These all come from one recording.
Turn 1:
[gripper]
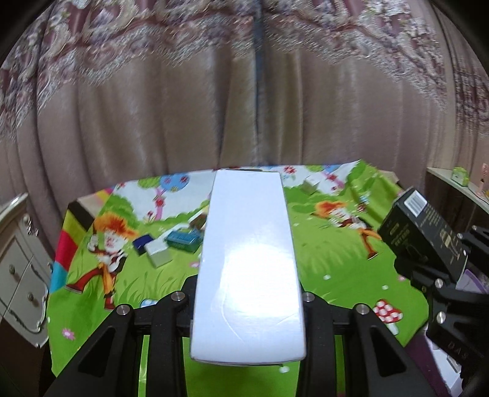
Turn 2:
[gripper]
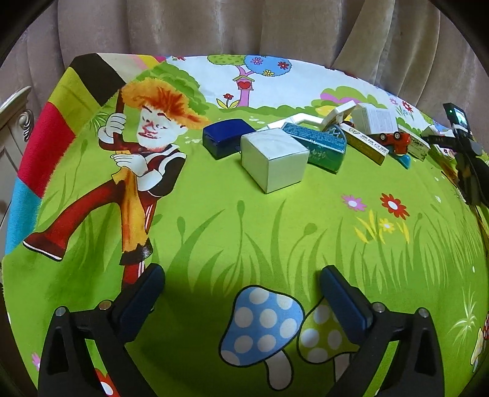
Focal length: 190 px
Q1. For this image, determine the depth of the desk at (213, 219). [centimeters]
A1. around 13.8cm

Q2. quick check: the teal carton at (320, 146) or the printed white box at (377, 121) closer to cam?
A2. the teal carton

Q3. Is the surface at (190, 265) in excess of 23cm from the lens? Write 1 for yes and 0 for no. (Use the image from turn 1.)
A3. 1

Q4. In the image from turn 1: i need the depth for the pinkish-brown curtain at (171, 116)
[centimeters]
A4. around 48.8cm

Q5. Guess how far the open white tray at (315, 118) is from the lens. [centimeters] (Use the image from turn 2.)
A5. around 18.9cm

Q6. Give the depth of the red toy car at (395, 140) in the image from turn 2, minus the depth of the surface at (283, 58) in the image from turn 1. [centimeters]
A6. -23.0cm

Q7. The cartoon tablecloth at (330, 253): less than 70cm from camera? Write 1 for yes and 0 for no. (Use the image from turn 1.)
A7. 1

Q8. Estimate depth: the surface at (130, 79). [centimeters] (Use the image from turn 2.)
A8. around 15.4cm

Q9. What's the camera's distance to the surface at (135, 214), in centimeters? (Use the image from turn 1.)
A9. around 47.6cm

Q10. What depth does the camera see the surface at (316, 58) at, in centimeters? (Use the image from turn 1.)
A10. around 44.0cm

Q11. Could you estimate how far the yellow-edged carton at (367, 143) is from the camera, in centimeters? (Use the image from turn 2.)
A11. around 19.0cm

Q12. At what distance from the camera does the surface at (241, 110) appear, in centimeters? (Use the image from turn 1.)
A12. around 50.0cm

